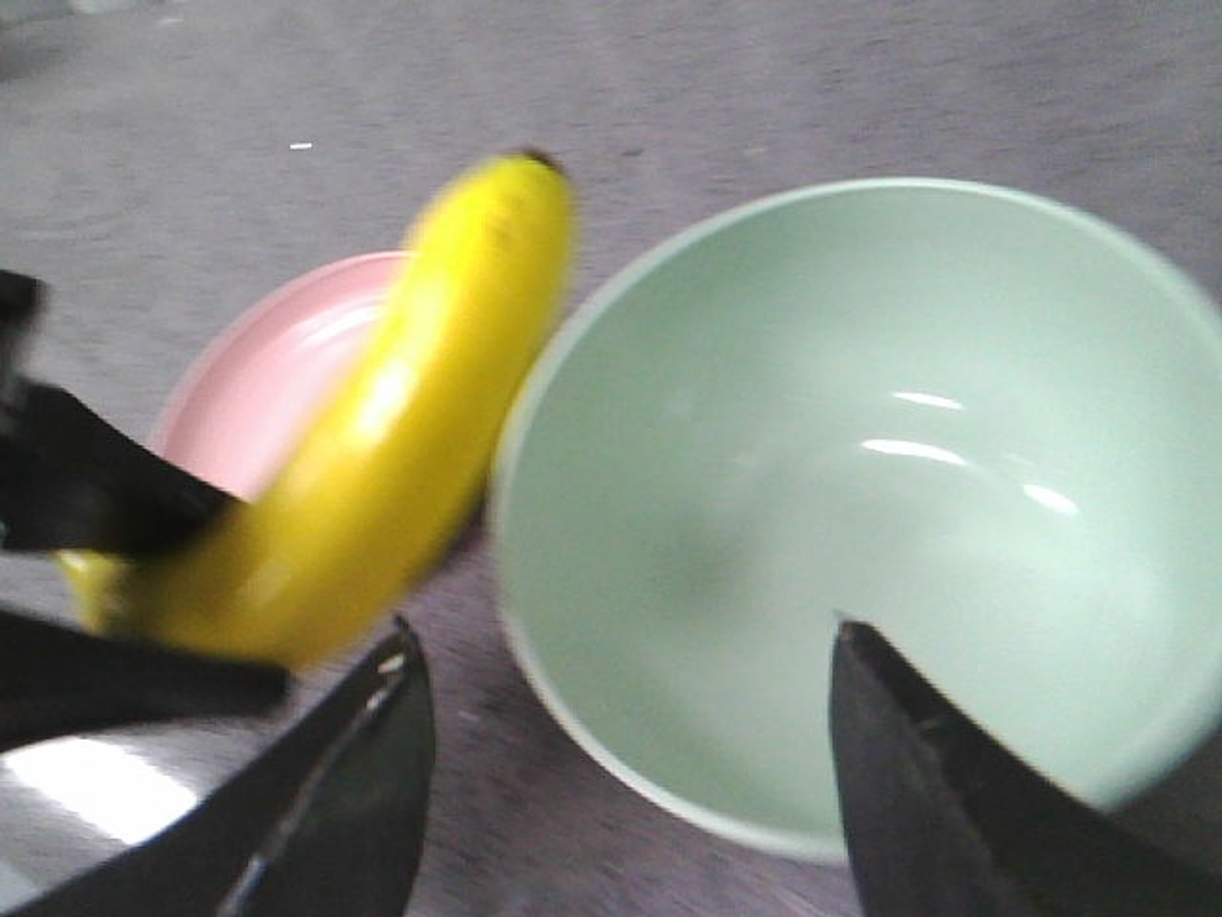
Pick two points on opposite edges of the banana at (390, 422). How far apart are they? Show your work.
Physical size ≈ 13.1 cm
Endpoints: (162, 641), (570, 252)
Size in pixels = √((570 − 162)² + (641 − 252)²) = 564 px
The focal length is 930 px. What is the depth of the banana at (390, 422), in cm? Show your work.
Distance = focal length × physical size / size in pixels = 930 × 13.1 / 564 = 21.6 cm
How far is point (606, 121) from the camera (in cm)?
53.2
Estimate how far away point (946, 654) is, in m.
0.285
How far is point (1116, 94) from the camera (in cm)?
40.4
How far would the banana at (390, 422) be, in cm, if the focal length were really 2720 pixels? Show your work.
Distance = focal length × physical size / size in pixels = 2720 × 13.1 / 564 = 63.2 cm
